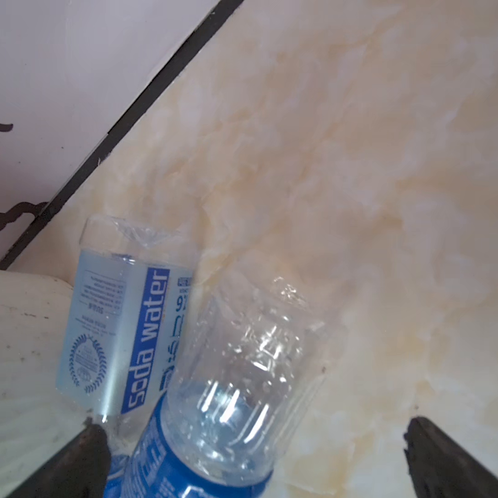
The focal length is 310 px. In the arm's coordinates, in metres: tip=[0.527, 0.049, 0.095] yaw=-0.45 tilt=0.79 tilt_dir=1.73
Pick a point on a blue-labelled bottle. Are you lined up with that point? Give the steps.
Blue-labelled bottle: at (228, 413)
Going straight down, the gripper lands at: (327, 385)
Error right in the picture ~ -0.026 m
Error up in the picture ~ -0.004 m
Picture right, in the arm's axes = (cos(yaw), sin(yaw)) = (cos(-0.45), sin(-0.45)) = (0.900, -0.435)
Picture up, in the arm's axes = (-sin(yaw), cos(yaw)) = (0.435, 0.900)
Move = error right * picture right + error up * picture up = -0.026 * (0.900, -0.435) + (-0.004) * (0.435, 0.900) = (-0.025, 0.008) m
Target = tip + move = (0.527, 0.049) + (-0.025, 0.008) = (0.502, 0.057) m
Distance to move = sqrt((-0.025)**2 + 0.008**2) = 0.026 m
Lined up (within 0.02 m)? 0.026 >= 0.02, so no
